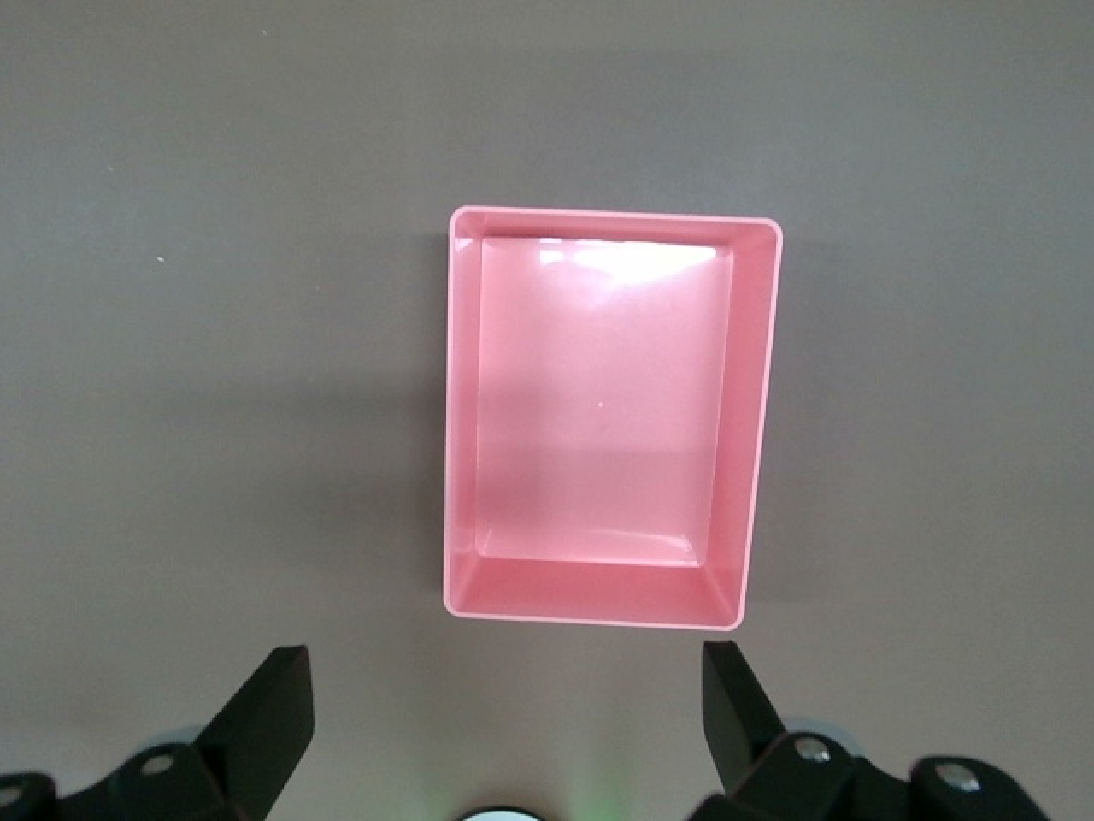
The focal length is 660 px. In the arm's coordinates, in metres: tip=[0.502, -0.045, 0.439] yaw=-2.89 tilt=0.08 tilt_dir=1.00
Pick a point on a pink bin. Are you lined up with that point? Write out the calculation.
Pink bin: at (600, 413)
Going straight down, the gripper lands at: (561, 397)
Error right in the image ≈ 0.036 m
Error up in the image ≈ -0.014 m
Image right, in the arm's axes = (cos(yaw), sin(yaw)) = (cos(-2.89), sin(-2.89)) = (-0.969, -0.249)
Image up, in the arm's axes = (-sin(yaw), cos(yaw)) = (0.249, -0.969)
Move = error right * image right + error up * image up = 0.036 * (-0.969, -0.249) + (-0.014) * (0.249, -0.969) = (-0.038, 0.005) m
Target = tip + move = (0.502, -0.045) + (-0.038, 0.005) = (0.464, -0.040) m
Distance to move = sqrt((-0.038)^2 + 0.005^2) = 0.038 m
Lined up (within 0.02 m)? 0.038 >= 0.02, so no
